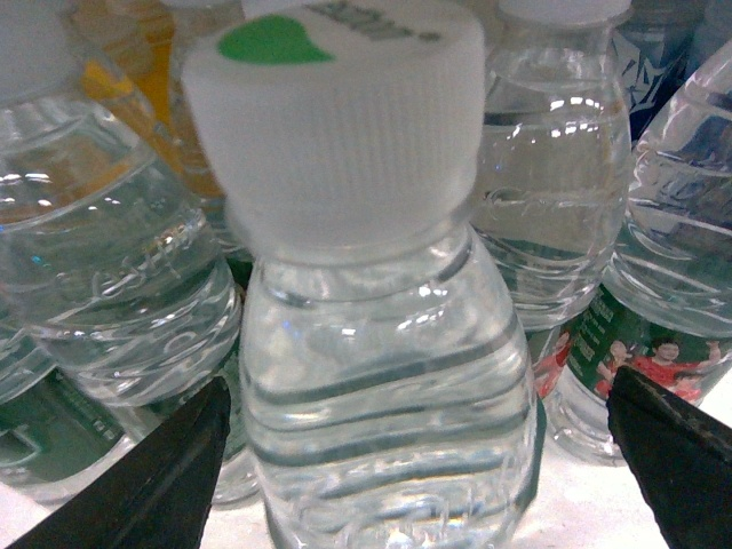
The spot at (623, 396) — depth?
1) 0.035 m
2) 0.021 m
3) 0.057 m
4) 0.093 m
4)
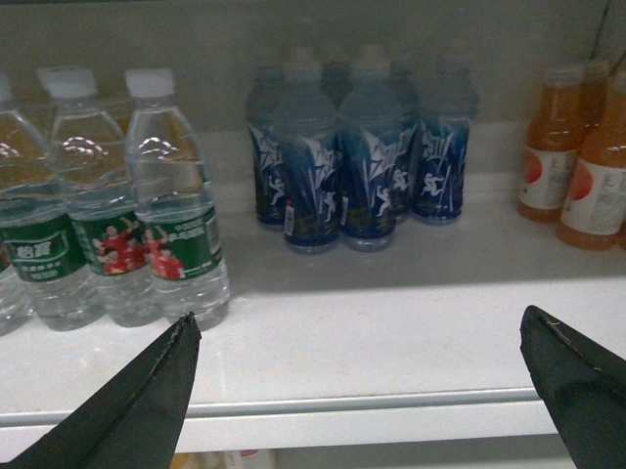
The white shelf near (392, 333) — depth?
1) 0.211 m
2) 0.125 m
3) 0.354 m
3)
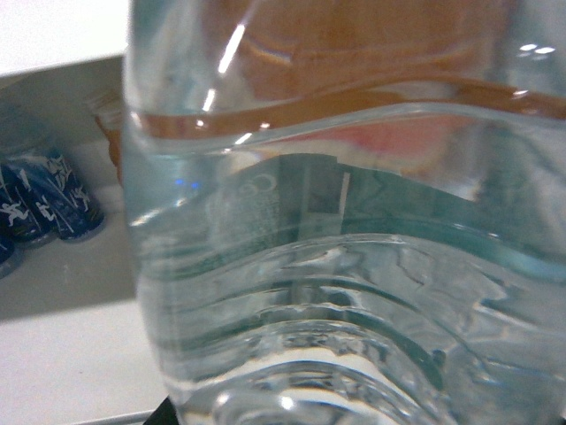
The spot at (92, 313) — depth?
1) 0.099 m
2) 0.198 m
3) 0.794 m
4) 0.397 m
4)
